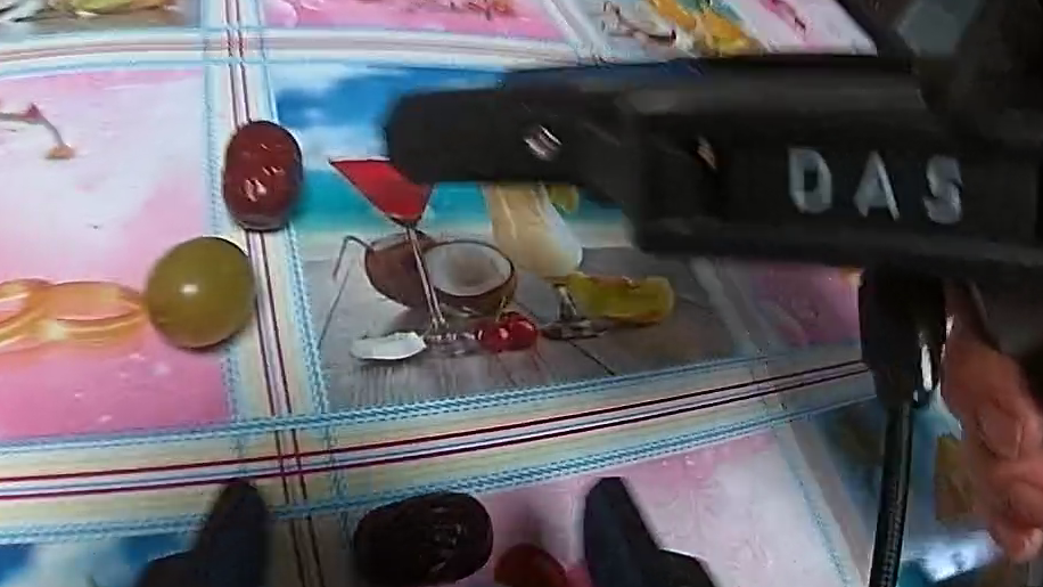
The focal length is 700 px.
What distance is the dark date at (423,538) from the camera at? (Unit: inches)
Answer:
Measured from the camera, the dark date at (423,538) is 5.1in away.
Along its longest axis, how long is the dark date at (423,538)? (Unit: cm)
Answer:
The span of the dark date at (423,538) along its longest direction is 2.8cm.
